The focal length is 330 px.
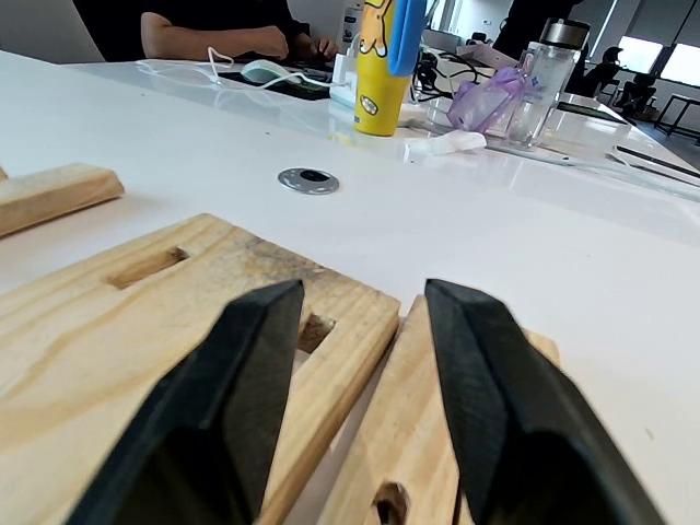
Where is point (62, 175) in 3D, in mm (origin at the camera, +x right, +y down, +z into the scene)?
(-195, -69, 221)

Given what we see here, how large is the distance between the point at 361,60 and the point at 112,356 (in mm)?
507

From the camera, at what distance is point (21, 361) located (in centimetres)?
10.9

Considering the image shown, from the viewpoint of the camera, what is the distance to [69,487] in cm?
8.4

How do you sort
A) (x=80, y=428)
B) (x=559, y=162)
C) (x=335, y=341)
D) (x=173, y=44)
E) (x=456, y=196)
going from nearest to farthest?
(x=80, y=428) < (x=335, y=341) < (x=456, y=196) < (x=559, y=162) < (x=173, y=44)

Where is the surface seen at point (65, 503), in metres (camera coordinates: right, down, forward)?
(-0.072, 0.056, 0.081)

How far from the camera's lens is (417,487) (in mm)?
101

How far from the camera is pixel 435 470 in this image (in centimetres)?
10.5

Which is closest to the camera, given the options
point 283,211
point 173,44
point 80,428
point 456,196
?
point 80,428

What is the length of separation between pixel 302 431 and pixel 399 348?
0.055 meters

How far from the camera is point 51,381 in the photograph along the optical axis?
0.345 feet

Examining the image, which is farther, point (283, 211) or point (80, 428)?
point (283, 211)

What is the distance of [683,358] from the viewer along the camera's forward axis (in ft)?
0.652

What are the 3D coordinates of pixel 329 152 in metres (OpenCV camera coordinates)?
(-0.031, -0.157, 0.410)

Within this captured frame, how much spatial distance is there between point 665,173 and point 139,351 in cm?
84.3

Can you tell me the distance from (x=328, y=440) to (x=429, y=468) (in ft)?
0.113

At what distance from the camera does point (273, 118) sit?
0.500 metres

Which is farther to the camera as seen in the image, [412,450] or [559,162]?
[559,162]

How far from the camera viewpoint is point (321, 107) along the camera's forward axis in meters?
0.620

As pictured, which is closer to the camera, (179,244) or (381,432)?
(381,432)

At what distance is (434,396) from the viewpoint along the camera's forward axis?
0.127 meters

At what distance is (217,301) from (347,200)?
19.0 centimetres

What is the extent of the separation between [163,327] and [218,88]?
2.092 feet
